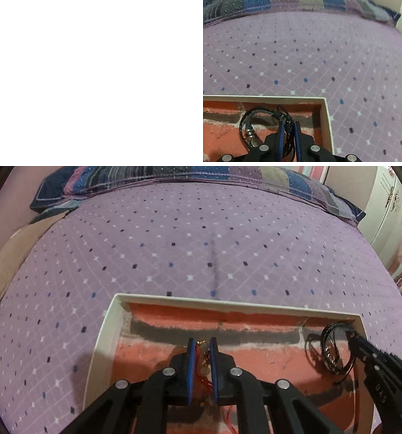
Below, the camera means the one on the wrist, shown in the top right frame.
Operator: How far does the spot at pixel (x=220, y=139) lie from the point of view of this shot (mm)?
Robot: ~126 mm
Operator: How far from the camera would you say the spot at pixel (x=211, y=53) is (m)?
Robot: ~0.290 m
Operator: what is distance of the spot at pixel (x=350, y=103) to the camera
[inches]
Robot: ~7.6 in
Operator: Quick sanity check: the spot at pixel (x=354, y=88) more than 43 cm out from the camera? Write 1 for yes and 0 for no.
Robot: 0
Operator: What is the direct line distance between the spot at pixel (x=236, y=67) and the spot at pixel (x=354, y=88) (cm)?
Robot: ~25.2 cm
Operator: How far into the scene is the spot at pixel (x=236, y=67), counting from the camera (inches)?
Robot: ~9.3 in
